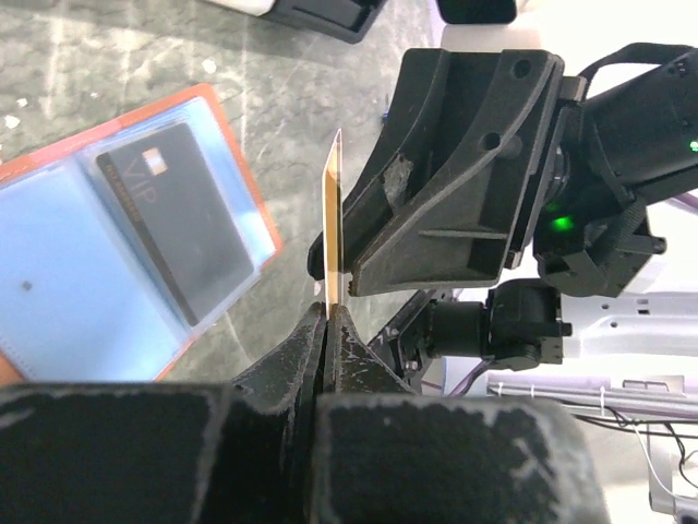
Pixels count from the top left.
What's the distance to pixel (563, 307) from the camera position in millimetres? Leave out the unit.
410
Determine whether pixel (515, 182) is located at a distance greater than 400 millimeters from the camera.
no
Figure out whether pixel (409, 328) or pixel (36, 217) is nearer the camera.
pixel (36, 217)
Judging from the image, how far is pixel (409, 328) from pixel (515, 182) in millimetres? Leave out the unit.
278
Which one is less deep in the scene, pixel (681, 452) or pixel (378, 96)?
pixel (378, 96)
distance from camera to pixel (144, 367) in millimetres? Leave out the unit.
182
